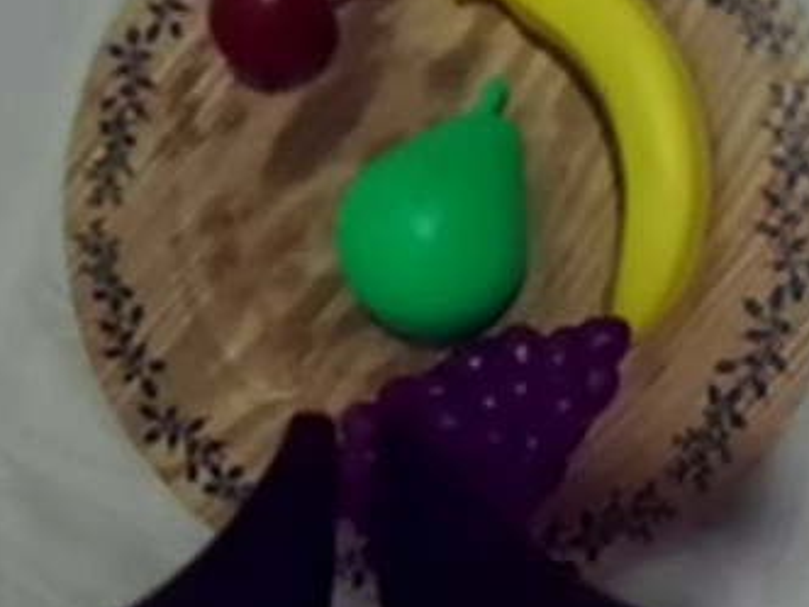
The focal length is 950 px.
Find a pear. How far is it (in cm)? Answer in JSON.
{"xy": [430, 215], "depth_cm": 31.7}
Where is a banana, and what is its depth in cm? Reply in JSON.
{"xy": [573, 1], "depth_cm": 33.0}
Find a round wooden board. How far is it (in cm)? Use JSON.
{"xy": [237, 342], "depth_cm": 39.8}
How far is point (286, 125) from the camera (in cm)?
40.0
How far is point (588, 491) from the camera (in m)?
0.34
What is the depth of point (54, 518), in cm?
42.8
